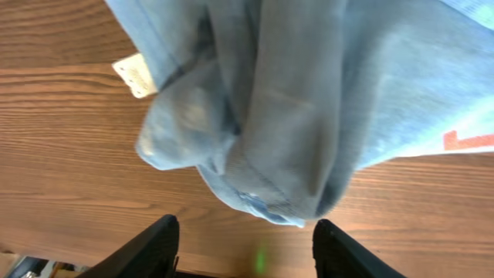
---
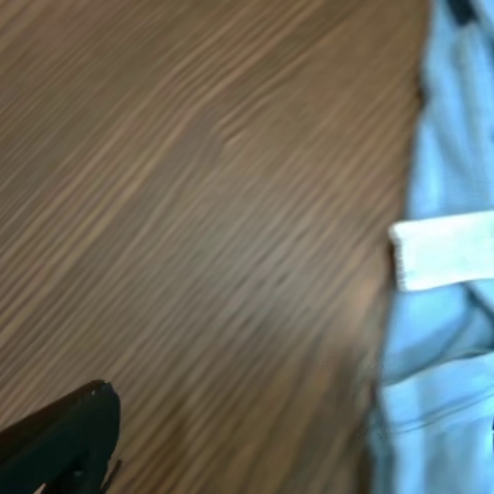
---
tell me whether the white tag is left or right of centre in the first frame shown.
left
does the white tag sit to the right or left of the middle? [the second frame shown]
right
